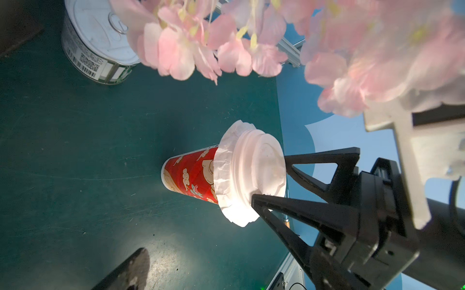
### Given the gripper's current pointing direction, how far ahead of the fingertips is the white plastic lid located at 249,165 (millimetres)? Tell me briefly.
72mm along the approach axis.

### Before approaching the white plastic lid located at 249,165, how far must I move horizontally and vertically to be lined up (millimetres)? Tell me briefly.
18mm right and 7mm up to line up with the white plastic lid located at 249,165.

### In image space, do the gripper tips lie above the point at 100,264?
Yes.

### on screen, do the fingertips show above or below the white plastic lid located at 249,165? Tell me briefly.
In the image, the fingertips are below the white plastic lid located at 249,165.

